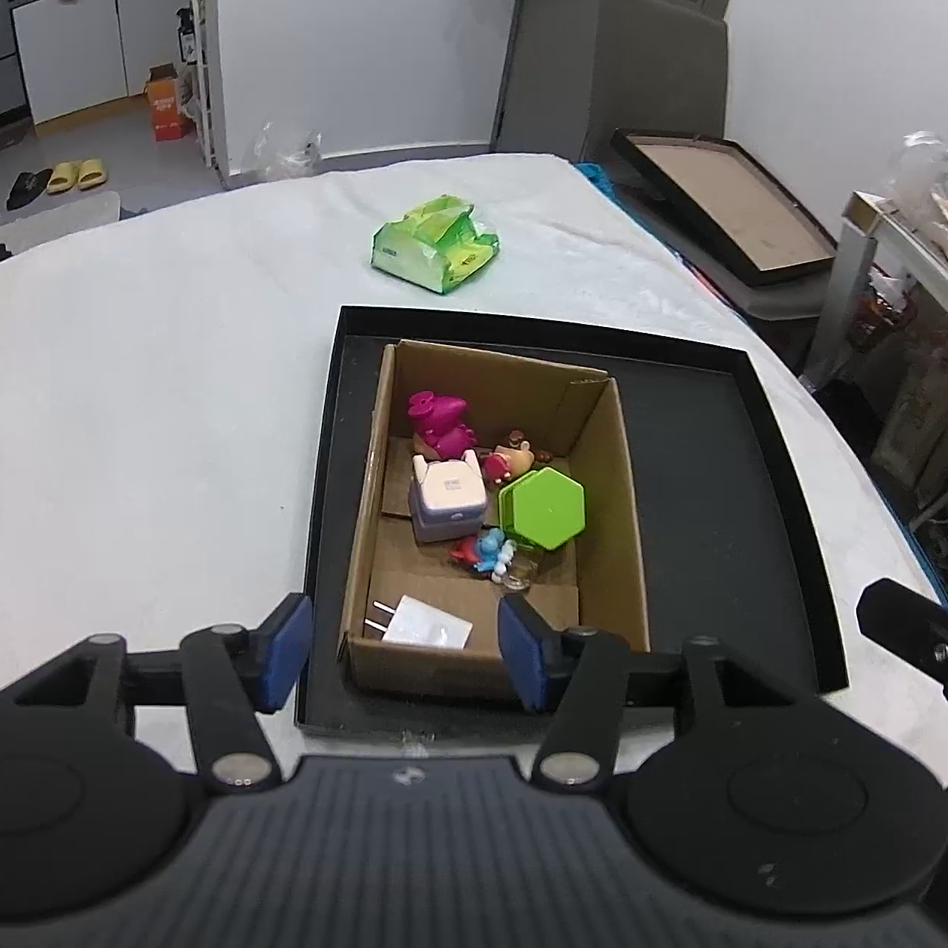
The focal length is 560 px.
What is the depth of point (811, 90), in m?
0.658
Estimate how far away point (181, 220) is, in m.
0.616
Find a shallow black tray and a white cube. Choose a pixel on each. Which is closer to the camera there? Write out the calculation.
Shallow black tray: pixel (750, 511), depth: about 42.3 cm
White cube: pixel (446, 497), depth: about 34.2 cm
Depths: 34.2 < 42.3
Closer to the camera: white cube
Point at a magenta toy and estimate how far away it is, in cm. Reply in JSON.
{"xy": [439, 422], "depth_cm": 36.5}
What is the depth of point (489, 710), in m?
0.320
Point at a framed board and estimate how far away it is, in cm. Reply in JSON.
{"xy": [721, 204], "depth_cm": 75.2}
